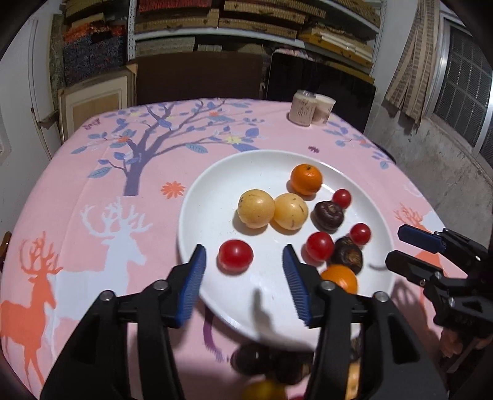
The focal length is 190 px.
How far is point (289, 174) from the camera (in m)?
0.279
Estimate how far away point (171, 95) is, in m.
1.019
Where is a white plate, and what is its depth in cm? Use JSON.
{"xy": [213, 215], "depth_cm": 20.9}
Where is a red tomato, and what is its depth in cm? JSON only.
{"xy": [236, 256], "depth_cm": 15.8}
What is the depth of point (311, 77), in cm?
104.5
